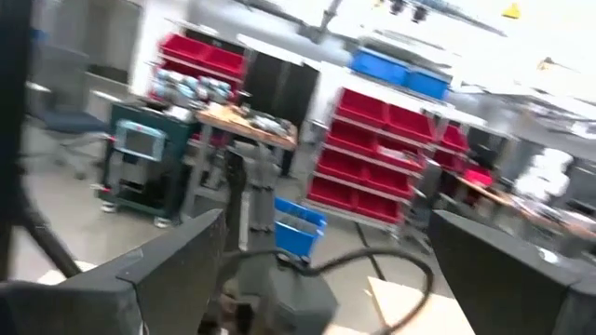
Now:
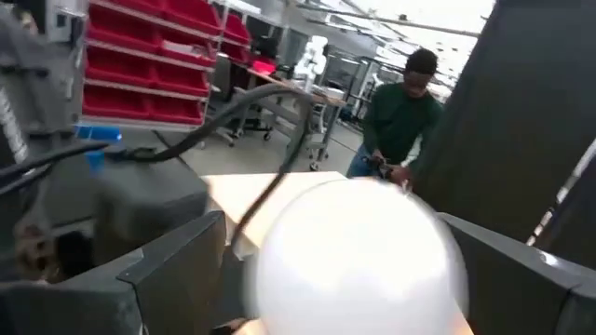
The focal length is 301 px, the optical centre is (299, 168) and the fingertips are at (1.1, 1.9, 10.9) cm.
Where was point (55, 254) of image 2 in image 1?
[235, 315]
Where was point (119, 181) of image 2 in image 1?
[275, 283]
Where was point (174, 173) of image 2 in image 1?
[312, 288]
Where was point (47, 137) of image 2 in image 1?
[258, 231]
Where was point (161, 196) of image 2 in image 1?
[296, 304]
